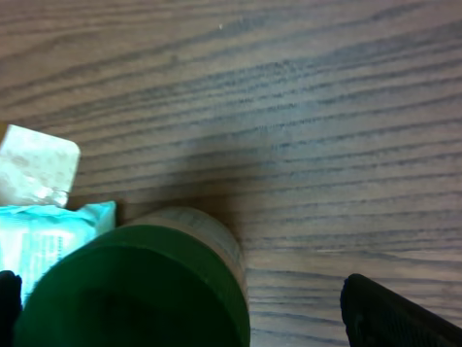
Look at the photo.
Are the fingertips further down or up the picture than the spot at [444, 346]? The fingertips are further up in the picture.
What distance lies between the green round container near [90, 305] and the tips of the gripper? The green round container near [90, 305] is 3.5 cm away.
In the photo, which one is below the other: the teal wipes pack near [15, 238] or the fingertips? The fingertips appear below the teal wipes pack near [15, 238] in the photo.
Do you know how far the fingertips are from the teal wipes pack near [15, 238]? Estimated at 9.1 cm.
